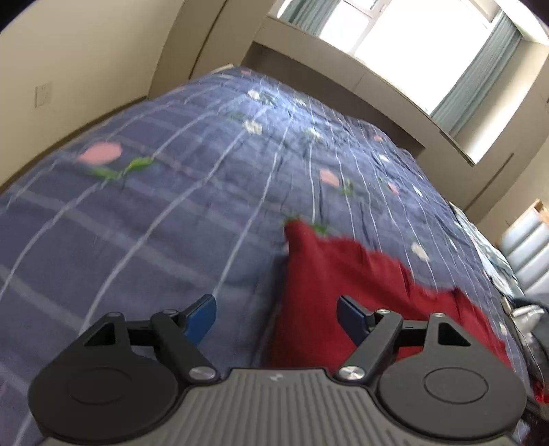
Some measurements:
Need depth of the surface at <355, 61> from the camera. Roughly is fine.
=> Its depth is about 123 centimeters.
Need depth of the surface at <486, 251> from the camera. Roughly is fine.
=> Its depth is about 96 centimeters.
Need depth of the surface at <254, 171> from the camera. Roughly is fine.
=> Its depth is about 32 centimeters.
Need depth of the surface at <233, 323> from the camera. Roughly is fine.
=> Its depth is about 17 centimeters.
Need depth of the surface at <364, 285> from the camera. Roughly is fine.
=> Its depth is about 24 centimeters.
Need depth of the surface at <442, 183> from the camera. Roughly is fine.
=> Its depth is about 168 centimeters.
